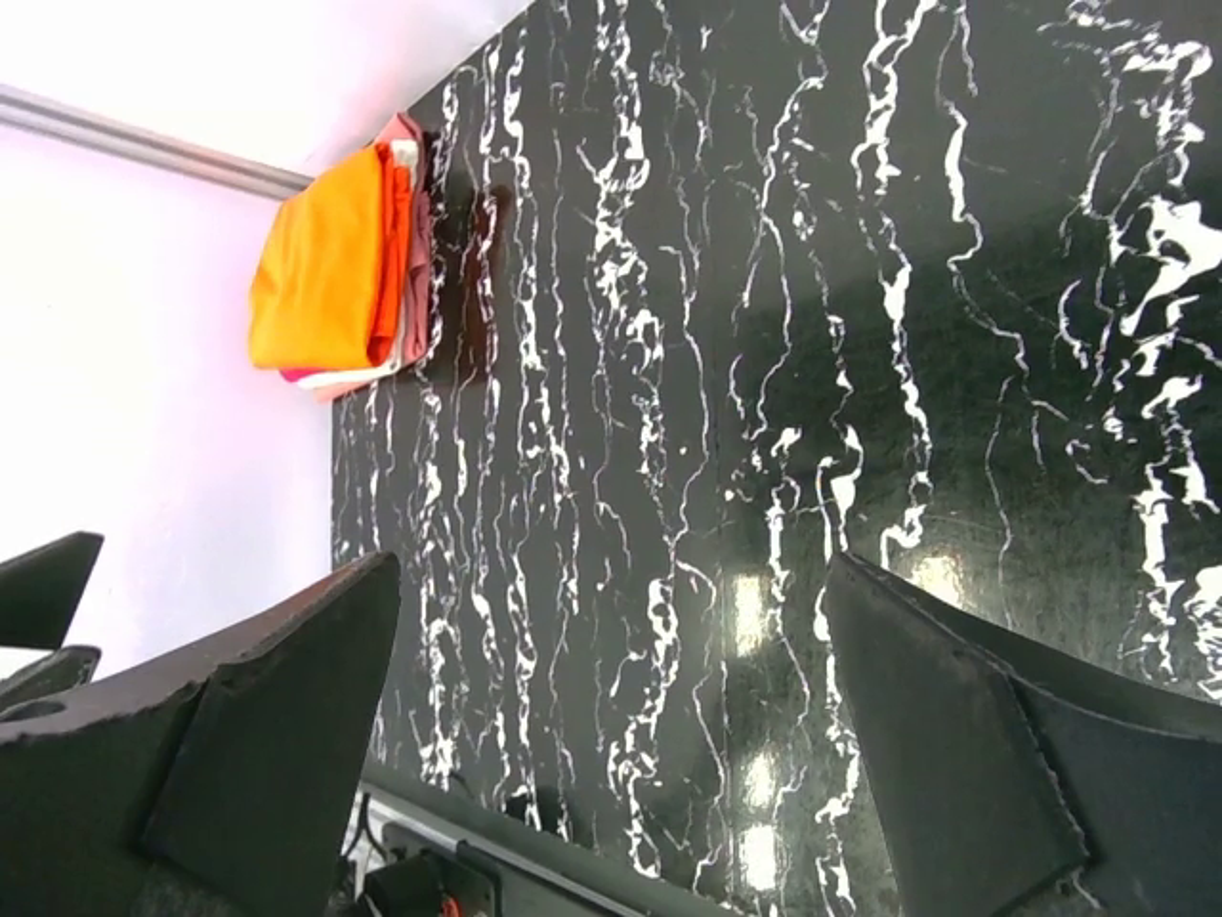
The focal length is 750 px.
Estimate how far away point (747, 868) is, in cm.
45.1
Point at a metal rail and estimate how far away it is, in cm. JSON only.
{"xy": [86, 134], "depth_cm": 78.6}
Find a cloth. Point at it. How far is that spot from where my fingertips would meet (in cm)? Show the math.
Where the fingertips would meet: pixel (609, 564), depth ≈ 14.9 cm
Cloth: pixel (333, 266), depth ≈ 71.7 cm
Ahead = object depth - fingertip depth = 71.7 - 14.9 = 56.8 cm
Right of the fingertips ≈ -27.3 cm
Down from the fingertips ≈ -21.2 cm
Distance = √(ahead² + right² + down²) = √(56.8² + (-27.3)² + (-21.2)²) = 66.5 cm
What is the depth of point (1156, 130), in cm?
31.7
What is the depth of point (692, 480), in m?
0.495
